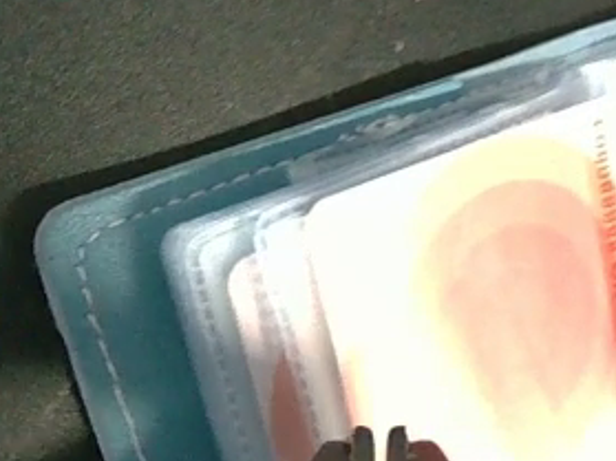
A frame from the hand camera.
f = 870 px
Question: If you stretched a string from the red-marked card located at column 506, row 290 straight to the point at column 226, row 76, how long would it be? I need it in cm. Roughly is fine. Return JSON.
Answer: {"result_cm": 5}

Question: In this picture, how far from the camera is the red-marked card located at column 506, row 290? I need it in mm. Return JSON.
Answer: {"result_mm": 112}

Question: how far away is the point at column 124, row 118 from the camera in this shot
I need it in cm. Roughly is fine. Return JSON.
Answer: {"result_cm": 10}

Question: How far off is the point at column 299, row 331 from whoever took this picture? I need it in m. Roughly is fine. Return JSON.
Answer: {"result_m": 0.10}

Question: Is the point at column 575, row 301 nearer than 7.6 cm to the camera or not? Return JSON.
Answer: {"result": false}

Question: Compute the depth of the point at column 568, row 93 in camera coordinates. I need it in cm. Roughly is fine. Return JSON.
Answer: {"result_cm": 12}

